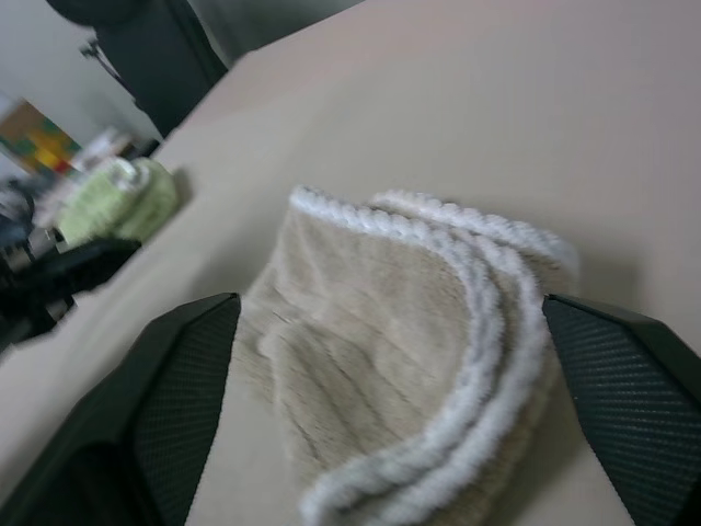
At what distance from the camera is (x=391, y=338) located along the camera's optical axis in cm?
15.9

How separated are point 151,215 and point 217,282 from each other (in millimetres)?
198

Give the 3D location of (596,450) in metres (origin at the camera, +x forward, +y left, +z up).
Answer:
(0.080, -0.047, -0.035)

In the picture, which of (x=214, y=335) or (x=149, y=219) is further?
(x=149, y=219)

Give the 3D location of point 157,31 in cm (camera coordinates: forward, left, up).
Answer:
(86.5, 38.2, 47.1)

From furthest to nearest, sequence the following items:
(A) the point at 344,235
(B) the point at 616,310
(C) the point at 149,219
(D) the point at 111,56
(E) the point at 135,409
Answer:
(D) the point at 111,56
(C) the point at 149,219
(A) the point at 344,235
(B) the point at 616,310
(E) the point at 135,409

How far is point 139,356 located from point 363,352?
0.106m

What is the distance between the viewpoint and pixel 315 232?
0.213m

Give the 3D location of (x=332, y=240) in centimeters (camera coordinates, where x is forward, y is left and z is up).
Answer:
(20.3, 0.6, 1.1)

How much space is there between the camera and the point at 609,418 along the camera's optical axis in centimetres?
7.7

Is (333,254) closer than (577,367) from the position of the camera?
No

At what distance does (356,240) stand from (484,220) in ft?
0.195

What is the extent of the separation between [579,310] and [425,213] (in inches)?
3.58

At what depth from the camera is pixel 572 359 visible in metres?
0.090

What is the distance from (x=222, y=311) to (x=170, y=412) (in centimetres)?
2.9

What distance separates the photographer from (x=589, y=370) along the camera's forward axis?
0.083 metres

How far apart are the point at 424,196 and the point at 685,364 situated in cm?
12.5

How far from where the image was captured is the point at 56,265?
0.266m

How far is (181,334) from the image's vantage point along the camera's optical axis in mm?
72

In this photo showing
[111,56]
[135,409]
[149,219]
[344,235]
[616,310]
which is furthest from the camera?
[111,56]

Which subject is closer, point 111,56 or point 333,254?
point 333,254

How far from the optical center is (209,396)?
79mm

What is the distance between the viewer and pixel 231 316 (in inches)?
3.73
